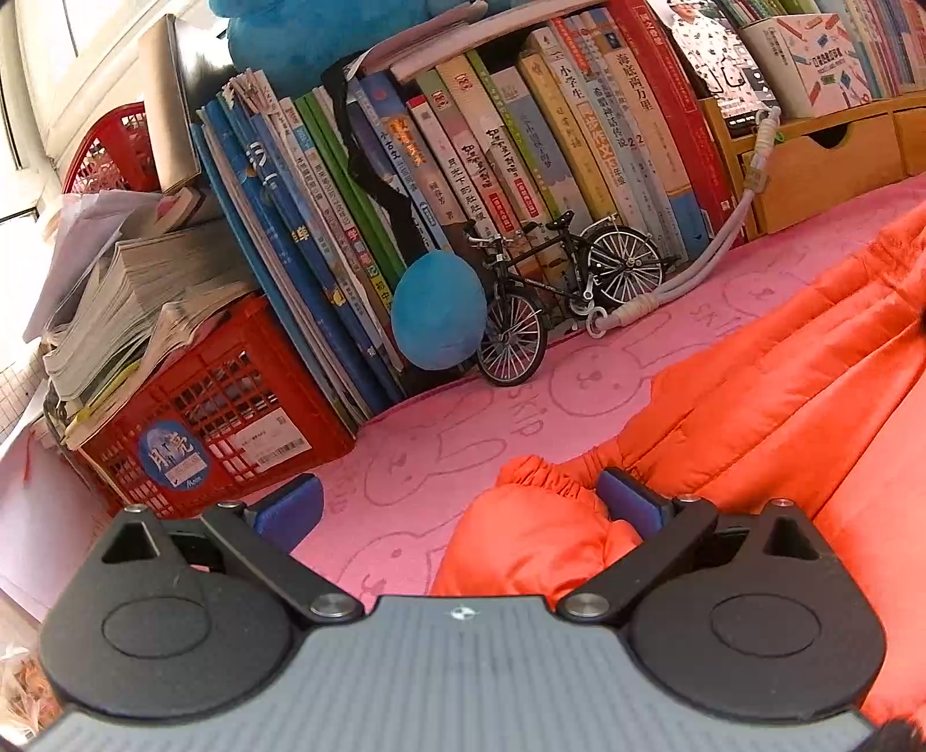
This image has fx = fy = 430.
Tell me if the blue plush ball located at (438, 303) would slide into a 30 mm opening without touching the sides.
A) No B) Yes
A

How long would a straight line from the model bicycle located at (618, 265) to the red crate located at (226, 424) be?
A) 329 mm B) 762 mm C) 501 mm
A

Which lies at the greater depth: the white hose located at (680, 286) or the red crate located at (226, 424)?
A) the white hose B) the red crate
B

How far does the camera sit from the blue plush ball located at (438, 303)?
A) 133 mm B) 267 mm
B

